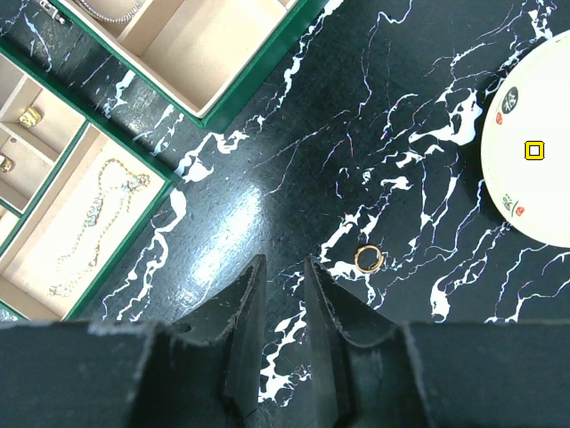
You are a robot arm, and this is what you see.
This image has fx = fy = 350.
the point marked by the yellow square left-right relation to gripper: right
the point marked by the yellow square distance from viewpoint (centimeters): 25.4
